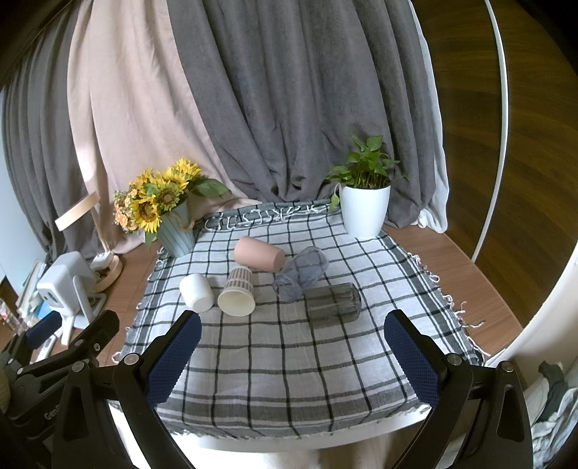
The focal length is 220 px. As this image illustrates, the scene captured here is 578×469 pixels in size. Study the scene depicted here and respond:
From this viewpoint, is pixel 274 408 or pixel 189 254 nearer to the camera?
pixel 274 408

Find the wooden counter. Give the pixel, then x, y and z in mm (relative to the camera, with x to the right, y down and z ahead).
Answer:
(434,260), at (361, 31, 484)

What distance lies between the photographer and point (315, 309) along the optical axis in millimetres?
415

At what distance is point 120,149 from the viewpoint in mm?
482

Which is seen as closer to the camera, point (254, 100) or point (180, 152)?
point (254, 100)

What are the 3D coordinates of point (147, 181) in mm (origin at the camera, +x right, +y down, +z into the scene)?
(-382, -177, 480)

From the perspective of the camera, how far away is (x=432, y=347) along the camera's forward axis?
2.76 inches

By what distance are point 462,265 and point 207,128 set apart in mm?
829

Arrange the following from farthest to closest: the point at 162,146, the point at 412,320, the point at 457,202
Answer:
the point at 162,146 → the point at 457,202 → the point at 412,320

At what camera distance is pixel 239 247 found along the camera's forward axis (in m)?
0.504

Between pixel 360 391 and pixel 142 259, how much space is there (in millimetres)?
732

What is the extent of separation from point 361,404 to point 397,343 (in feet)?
0.827

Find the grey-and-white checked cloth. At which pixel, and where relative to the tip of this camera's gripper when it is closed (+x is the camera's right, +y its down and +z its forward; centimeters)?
[289, 368], offset (-0.5, 15.8, 19.3)

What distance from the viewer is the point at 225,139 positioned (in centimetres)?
56.5

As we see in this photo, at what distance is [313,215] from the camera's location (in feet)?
2.314

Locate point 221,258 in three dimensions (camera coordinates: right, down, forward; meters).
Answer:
(-0.192, 0.029, 0.583)

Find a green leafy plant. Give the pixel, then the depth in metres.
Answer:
(365, 206), 0.513 metres

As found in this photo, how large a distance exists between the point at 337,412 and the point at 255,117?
0.667 m

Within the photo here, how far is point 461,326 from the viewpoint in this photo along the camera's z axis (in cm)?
31.5

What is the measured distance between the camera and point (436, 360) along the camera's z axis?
0.063 metres
